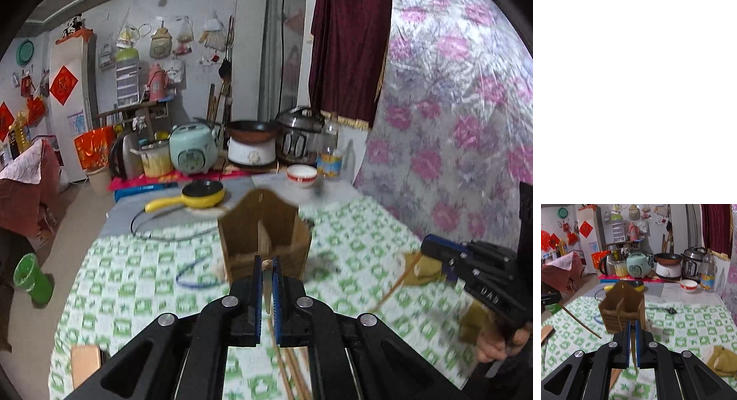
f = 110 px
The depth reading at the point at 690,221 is 1535 millimeters.
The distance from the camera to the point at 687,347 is 320 millimeters.
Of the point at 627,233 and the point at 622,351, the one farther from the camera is the point at 627,233.
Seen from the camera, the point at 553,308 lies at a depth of 1165 millimeters.
